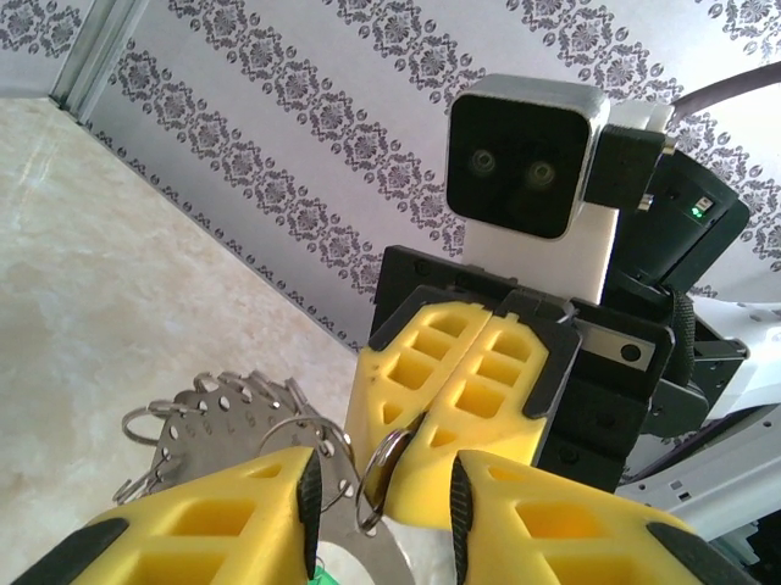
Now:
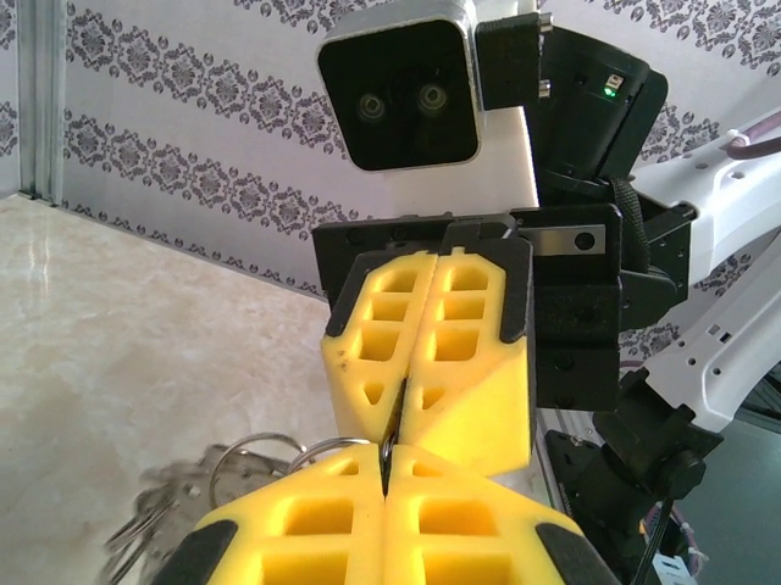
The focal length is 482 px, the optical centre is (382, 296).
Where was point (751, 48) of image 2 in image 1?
[763, 241]
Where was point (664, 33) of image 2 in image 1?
hidden
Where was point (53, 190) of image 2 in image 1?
[82, 108]
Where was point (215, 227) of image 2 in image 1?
[229, 206]
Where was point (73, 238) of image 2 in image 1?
[91, 165]
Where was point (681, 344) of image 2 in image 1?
[641, 487]
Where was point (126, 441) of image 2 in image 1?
[85, 398]
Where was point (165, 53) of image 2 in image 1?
[252, 29]
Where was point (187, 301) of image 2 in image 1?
[183, 271]
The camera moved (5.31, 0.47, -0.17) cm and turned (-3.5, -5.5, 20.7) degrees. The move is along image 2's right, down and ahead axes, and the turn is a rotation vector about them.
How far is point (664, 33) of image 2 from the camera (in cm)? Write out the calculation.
In image 1: hidden, so can't triangulate
Estimated depth ≈ 55.6 cm
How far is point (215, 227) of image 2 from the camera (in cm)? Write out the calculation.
In image 1: (229, 206)
Lens distortion: small
Corrected for the turn = (229, 206) rotated by (3.5, 5.5, -20.7) degrees = (250, 230)
Disparity in x = 250 − 215 = 35 px
Pixels from centre = 250 − 382 = -132 px
Depth = (focal length × move right − pixels from centre × move ahead) / disparity = (482 × 5.31 − (-132) × (-0.17)) / 35 = (2559.42 − 22.44) / 35 = 2536.98 / 35 = 72.5 cm
